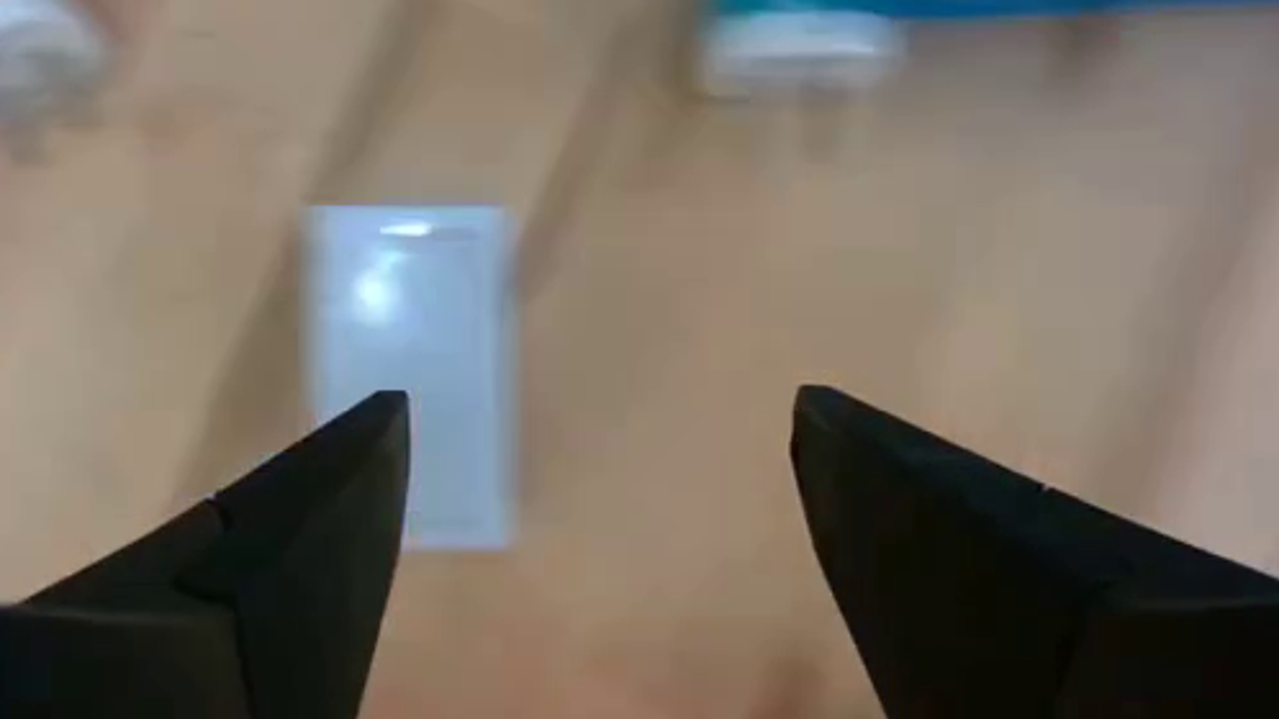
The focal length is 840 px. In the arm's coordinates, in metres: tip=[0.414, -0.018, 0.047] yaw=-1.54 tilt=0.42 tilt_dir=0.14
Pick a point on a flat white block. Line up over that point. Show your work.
Flat white block: at (409, 360)
Going straight down, the gripper lands at: (607, 398)
Offset right in the picture ≈ -0.037 m
Offset up in the picture ≈ 0.007 m
Picture right, in the arm's axes = (cos(yaw), sin(yaw)) = (cos(-1.54), sin(-1.54)) = (0.031, -1.000)
Picture up, in the arm's axes = (-sin(yaw), cos(yaw)) = (1.000, 0.031)
Move = offset right × picture right + offset up × picture up = -0.037 × (0.031, -1.000) + 0.007 × (1.000, 0.031) = (0.006, 0.037) m
Target = tip + move = (0.414, -0.018) + (0.006, 0.037) = (0.420, 0.019) m
Length of the move = √(0.006² + 0.037²) = 0.037 m
Lined up before moving (within 0.02 m)? 0.037 ≥ 0.02, so no
